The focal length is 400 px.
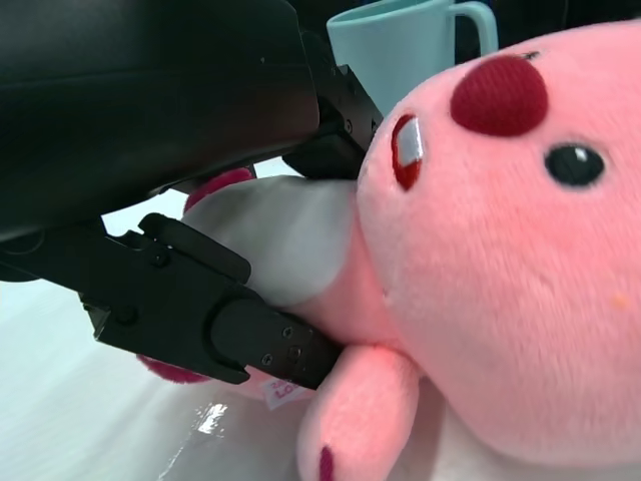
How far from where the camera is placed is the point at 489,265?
7.2 cm

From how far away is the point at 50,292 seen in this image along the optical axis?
0.245 m

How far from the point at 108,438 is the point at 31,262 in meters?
0.111

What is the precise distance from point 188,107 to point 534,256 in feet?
0.210

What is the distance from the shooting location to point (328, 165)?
4.75 inches

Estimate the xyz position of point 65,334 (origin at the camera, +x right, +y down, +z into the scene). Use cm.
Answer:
(-13.6, 4.9, 20.5)

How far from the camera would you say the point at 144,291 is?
0.259 feet

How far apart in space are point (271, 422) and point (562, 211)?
115mm

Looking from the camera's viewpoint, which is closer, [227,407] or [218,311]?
[218,311]

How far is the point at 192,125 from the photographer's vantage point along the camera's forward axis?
6.6cm

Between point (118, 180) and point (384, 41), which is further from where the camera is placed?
point (384, 41)

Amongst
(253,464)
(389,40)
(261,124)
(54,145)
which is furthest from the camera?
(389,40)

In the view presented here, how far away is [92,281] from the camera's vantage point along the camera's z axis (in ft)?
0.239

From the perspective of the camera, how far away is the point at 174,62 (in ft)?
0.206

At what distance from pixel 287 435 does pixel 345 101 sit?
0.110m

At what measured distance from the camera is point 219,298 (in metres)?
0.089

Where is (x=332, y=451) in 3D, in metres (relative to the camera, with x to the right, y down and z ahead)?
(0.001, 0.046, 0.086)

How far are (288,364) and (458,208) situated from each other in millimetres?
56

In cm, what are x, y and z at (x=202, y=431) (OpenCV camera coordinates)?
(-4.4, 6.8, 14.0)

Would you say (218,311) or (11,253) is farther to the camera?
(218,311)

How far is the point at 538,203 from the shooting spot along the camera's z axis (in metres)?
0.070

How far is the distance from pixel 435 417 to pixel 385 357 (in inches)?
1.64

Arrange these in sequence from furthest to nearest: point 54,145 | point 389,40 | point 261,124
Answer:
1. point 389,40
2. point 261,124
3. point 54,145
